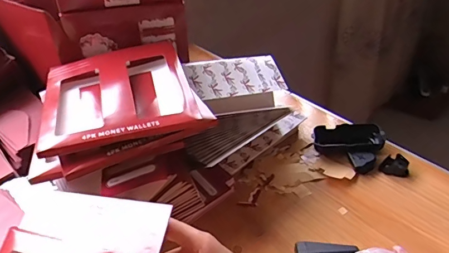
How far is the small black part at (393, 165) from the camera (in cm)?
61.8
